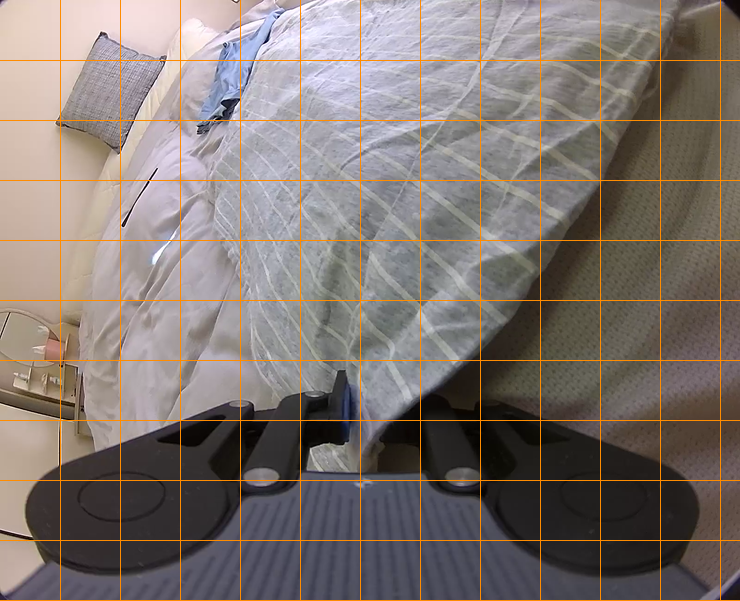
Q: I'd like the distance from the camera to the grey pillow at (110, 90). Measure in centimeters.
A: 88 cm
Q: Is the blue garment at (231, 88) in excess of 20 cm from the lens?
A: Yes
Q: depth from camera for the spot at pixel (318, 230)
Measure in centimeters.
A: 17 cm
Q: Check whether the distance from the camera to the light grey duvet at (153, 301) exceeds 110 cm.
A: No
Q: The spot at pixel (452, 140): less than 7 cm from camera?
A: No
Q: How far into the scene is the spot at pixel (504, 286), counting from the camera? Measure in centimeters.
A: 9 cm
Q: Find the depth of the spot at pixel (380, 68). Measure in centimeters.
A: 17 cm
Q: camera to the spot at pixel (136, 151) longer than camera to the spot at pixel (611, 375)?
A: Yes
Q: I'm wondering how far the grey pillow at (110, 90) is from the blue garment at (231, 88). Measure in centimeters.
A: 94 cm
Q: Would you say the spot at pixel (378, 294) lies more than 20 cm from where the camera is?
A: No
